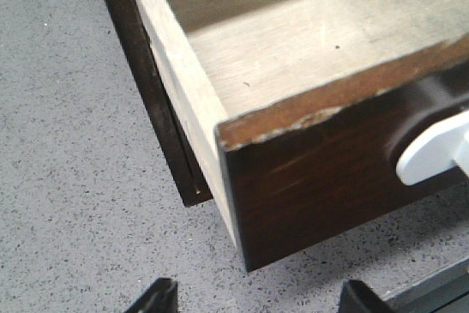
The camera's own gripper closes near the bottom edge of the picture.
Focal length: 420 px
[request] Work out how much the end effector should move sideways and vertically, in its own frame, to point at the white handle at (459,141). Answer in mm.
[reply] Move the gripper 66 millimeters to the right and 38 millimeters up.
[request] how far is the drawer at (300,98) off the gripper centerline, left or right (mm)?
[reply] From here, 11 millimeters to the right.
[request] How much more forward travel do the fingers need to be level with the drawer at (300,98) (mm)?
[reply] Something like 9 millimeters.
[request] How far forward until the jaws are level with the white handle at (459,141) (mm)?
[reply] Around 35 millimeters forward.
